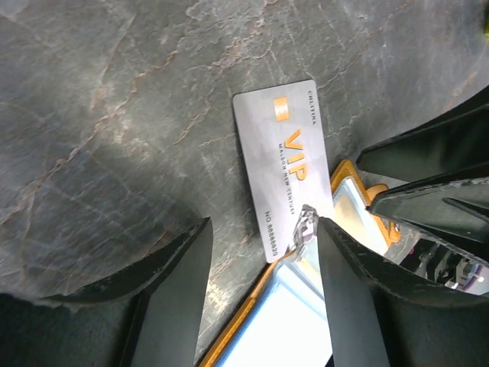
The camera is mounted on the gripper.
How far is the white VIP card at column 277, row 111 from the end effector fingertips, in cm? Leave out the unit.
5.7
